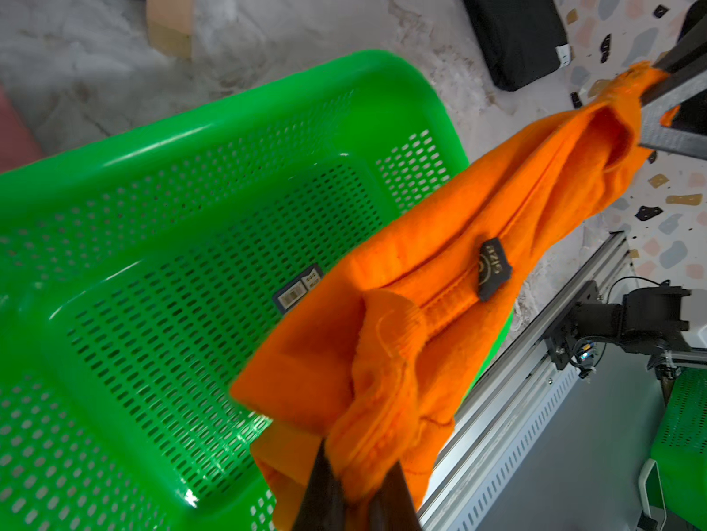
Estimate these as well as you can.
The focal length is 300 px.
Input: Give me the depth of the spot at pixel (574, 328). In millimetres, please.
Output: 506
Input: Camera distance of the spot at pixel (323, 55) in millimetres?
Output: 331
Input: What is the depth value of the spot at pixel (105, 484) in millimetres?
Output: 197
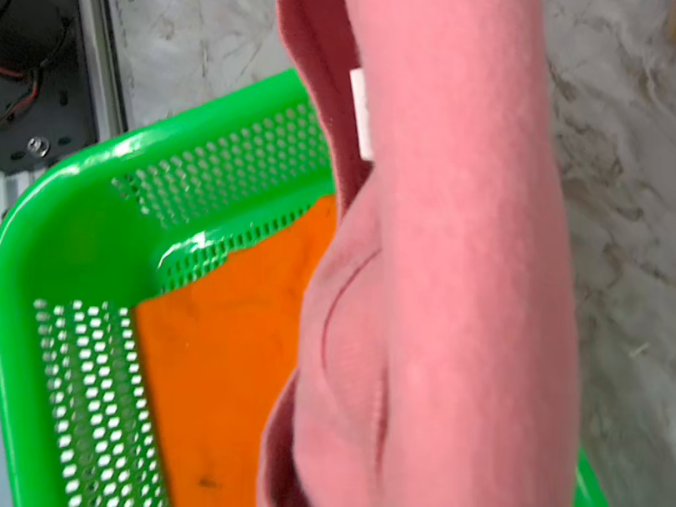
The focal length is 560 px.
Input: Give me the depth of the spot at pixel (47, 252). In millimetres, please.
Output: 368
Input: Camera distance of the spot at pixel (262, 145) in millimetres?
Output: 375
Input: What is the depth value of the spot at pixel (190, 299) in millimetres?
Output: 414
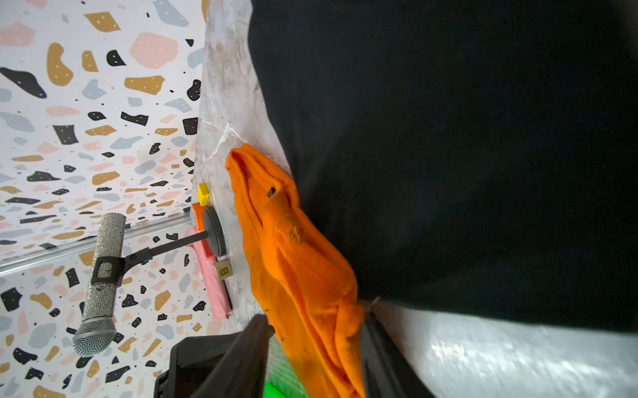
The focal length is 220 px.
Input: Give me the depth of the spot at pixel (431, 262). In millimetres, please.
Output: 89
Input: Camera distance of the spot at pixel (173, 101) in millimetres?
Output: 411
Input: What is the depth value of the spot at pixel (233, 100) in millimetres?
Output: 270
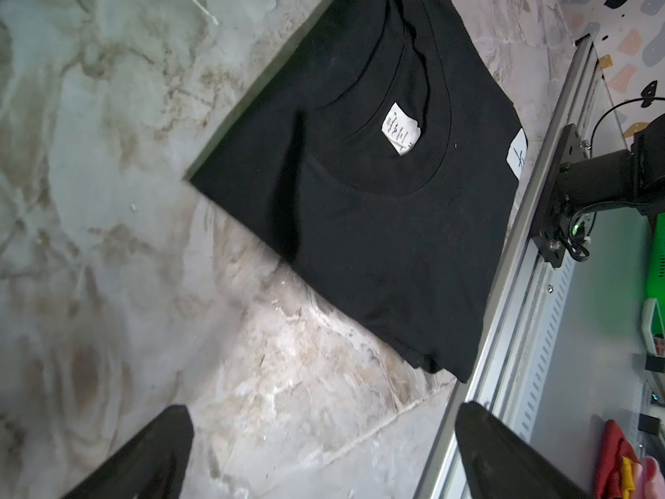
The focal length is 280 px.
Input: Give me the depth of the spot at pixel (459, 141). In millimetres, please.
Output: 257
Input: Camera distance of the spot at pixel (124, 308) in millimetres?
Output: 126
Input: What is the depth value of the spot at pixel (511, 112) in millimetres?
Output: 306
